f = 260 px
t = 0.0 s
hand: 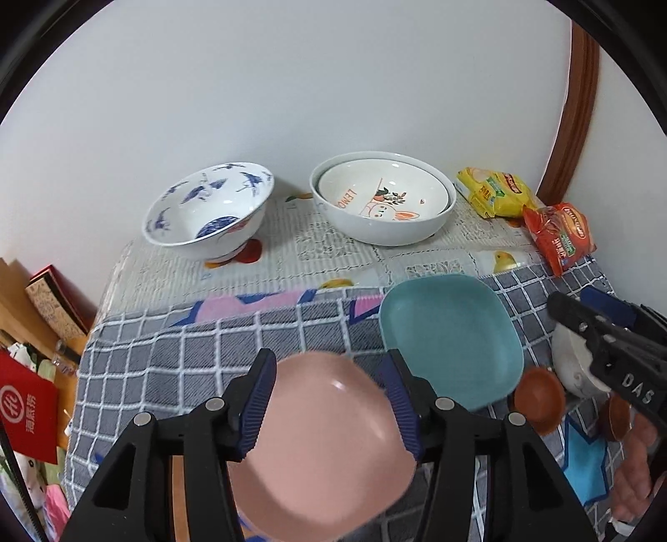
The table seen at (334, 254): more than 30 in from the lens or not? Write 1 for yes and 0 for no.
0
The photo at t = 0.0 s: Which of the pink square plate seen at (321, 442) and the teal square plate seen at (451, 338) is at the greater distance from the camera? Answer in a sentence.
The teal square plate is deeper.
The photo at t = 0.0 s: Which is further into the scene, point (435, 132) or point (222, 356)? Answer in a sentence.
Point (435, 132), it's more distant.
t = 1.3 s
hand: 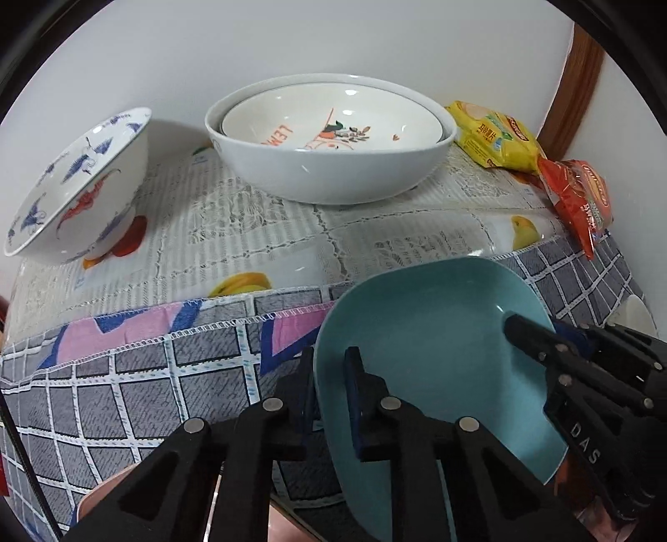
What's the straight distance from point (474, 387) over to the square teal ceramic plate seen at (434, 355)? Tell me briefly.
~1.3 in
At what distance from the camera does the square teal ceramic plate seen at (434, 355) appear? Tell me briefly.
Estimated at 5.3 in.
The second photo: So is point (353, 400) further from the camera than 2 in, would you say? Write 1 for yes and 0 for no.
1
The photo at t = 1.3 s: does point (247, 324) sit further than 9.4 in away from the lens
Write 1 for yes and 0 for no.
0
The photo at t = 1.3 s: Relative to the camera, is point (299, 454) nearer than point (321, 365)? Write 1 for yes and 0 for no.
1
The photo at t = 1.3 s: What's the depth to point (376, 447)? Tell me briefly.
Looks like 2.6 in.
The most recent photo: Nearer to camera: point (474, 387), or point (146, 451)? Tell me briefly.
Going with point (146, 451).
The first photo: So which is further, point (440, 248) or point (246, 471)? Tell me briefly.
Probably point (440, 248).
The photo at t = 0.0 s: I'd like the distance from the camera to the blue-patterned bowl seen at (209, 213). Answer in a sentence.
It's about 13.8 in away.
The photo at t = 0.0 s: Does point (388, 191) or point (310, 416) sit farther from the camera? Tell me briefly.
Point (388, 191), by depth.
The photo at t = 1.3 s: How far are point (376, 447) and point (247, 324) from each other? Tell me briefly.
Approximately 3.5 in.
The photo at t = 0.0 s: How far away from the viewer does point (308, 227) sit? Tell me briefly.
Around 14.0 in.
